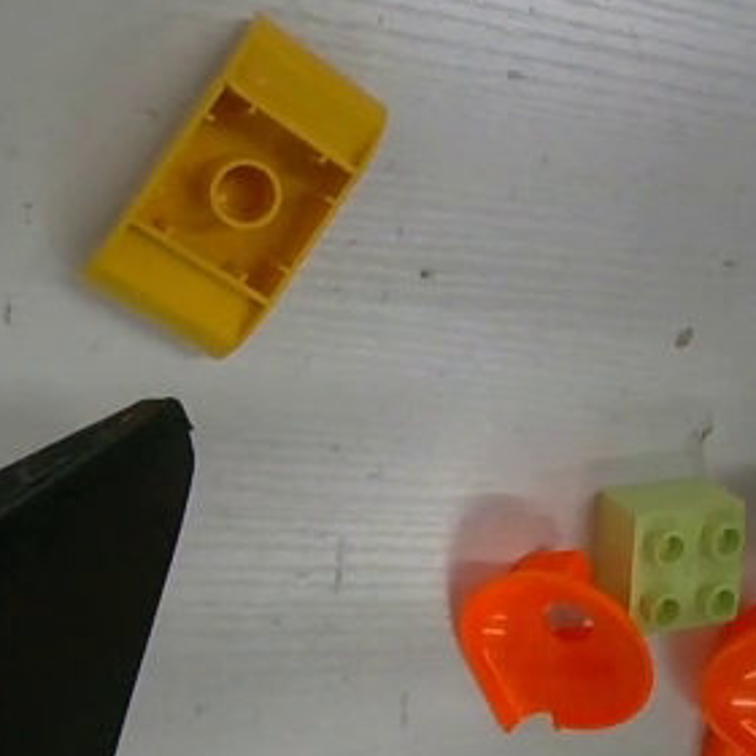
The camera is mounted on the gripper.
**Question:** How wide must the gripper open to fit around the pale green brick @ 673,554?
A. 0.037 m
B. 0.093 m
C. 0.059 m
**Answer:** A

**Question:** Find the distance between the pale green brick @ 673,554 and the camera.
A. 0.459 m
B. 0.140 m
C. 0.077 m
D. 0.253 m
**Answer:** D

**Question:** From where this photo was taken, how far away is the yellow brick @ 238,184?
A. 0.202 m
B. 0.108 m
C. 0.057 m
**Answer:** A

